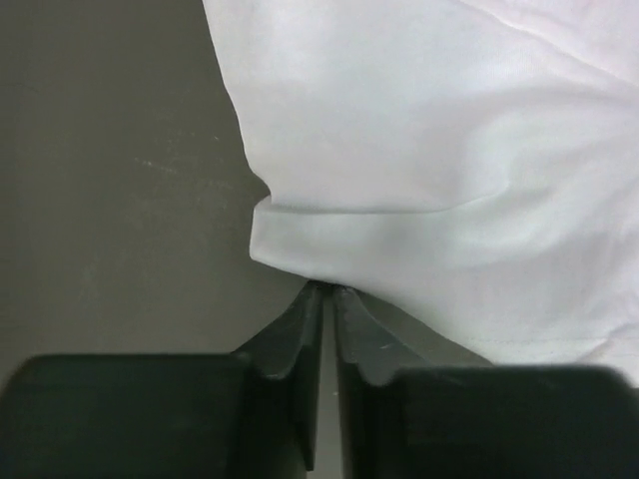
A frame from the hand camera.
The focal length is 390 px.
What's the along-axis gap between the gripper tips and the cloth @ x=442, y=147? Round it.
3 centimeters.

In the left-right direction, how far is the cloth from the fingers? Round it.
Right by 4 centimeters.

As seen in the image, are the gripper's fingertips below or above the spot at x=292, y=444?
Above.

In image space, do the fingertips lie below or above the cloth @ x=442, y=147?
Below.

